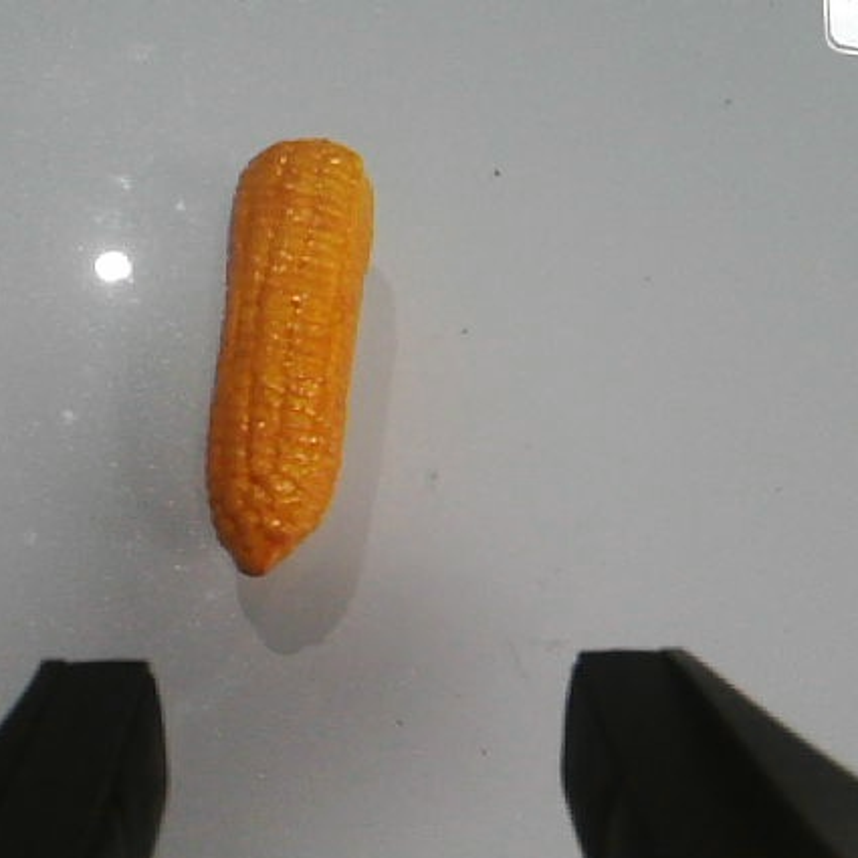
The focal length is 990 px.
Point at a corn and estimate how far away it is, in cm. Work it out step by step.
Position in the image: (303, 196)
Endpoints: (265, 572), (311, 140)
Apparent span = sqrt((311 - 265)**2 + (572 - 140)**2) = 434 px
Physical span ~ 13.2 cm
Distance = focal length * physical span / apparent span = 990 * 13.2 / 434 = 30.1 cm
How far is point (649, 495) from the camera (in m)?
0.31
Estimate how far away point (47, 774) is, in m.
0.09
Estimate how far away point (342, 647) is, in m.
0.29
